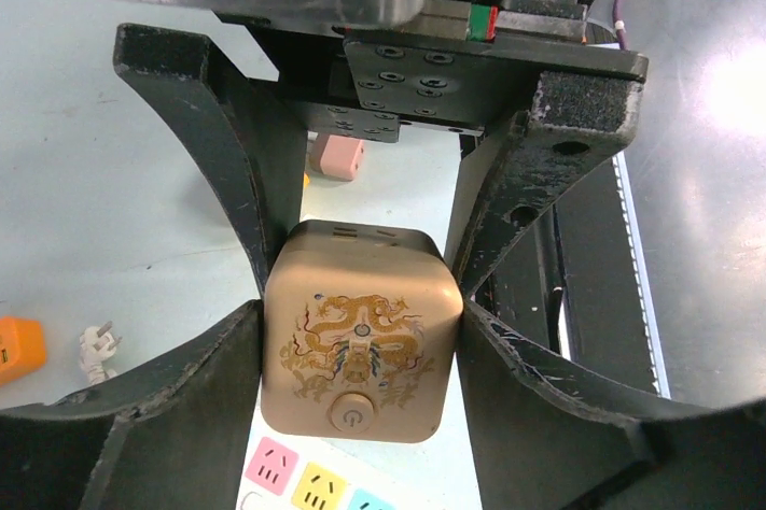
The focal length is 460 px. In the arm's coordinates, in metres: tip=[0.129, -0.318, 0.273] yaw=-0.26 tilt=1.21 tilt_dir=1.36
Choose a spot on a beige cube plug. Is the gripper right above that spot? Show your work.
Beige cube plug: pixel (362, 306)
Going straight down, the gripper lands at: (359, 307)
Error right in the image: about 0.004 m
Error up in the image: about -0.003 m
Image right, in the arm's axes = (cos(yaw), sin(yaw)) = (cos(-0.26), sin(-0.26)) = (0.966, -0.257)
Image up, in the arm's axes = (-sin(yaw), cos(yaw)) = (0.257, 0.966)
Move = error right * image right + error up * image up = 0.004 * (0.966, -0.257) + (-0.003) * (0.257, 0.966) = (0.003, -0.004) m
New position = tip + move = (0.129, -0.318) + (0.003, -0.004) = (0.132, -0.322) m
Distance to move = sqrt(0.003^2 + (-0.004)^2) = 0.005 m
Lined up (within 0.02 m)? 0.005 < 0.02, so yes
